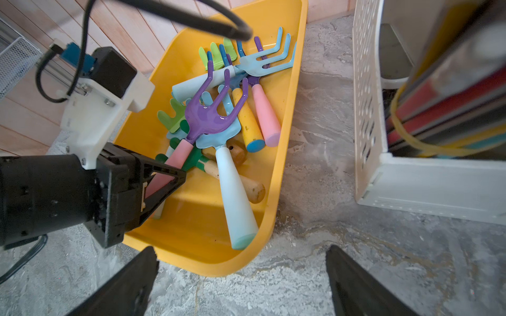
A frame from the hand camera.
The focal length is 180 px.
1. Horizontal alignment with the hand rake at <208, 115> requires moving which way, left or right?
Left
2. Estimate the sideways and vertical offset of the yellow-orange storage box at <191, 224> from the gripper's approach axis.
2.7 inches left, then 3.5 inches down
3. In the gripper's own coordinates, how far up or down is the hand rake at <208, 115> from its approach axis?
1.0 inches up
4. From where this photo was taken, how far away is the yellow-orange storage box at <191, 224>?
About 9.1 inches
